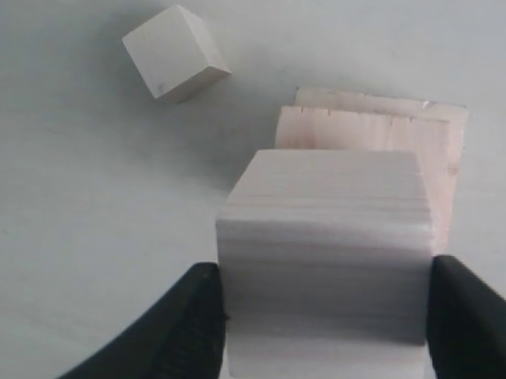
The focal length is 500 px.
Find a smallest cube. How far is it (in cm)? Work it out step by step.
Position in the image: (173, 51)
Edge pixels: (155, 16), (197, 92)
Apparent size = sqrt((197 - 155)**2 + (92 - 16)**2) = 87 px
Physical size ~ 5.0 cm
Distance = focal length * physical size / apparent size = 500 * 5.0 / 87 = 28.7 cm
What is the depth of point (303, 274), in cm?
11.1
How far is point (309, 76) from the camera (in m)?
0.316
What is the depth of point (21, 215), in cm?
35.1
